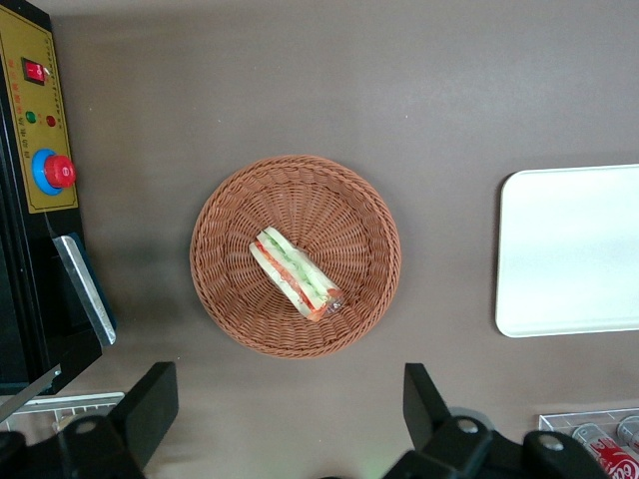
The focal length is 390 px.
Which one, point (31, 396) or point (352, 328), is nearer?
point (31, 396)

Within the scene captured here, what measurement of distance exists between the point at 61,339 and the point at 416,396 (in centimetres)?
52.9

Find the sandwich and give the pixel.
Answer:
[297,271]

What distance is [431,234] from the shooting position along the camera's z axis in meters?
0.590

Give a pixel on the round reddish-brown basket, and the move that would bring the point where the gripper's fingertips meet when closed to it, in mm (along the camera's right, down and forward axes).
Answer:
(225, 216), offset (-126, -93, 387)

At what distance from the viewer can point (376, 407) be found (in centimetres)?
65.6

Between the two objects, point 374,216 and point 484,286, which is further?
point 484,286

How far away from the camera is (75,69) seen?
20.93 inches

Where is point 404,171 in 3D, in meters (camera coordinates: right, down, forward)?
(0.121, -0.108, 0.569)

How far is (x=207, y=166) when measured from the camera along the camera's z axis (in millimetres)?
563

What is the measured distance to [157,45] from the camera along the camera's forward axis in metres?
0.527

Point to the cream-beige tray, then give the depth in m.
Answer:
(569, 249), 0.596 m

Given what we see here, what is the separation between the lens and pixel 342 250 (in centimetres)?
57.8

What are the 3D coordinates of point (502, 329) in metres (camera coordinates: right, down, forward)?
(0.291, 0.137, 0.621)

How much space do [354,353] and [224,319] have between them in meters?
0.220

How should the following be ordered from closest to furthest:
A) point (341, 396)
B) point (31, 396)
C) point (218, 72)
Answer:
point (31, 396) < point (218, 72) < point (341, 396)

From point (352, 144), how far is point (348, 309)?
0.246 m

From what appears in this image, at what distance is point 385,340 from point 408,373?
50.9 cm

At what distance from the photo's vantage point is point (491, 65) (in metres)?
0.539

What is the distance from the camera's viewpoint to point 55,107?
508 millimetres
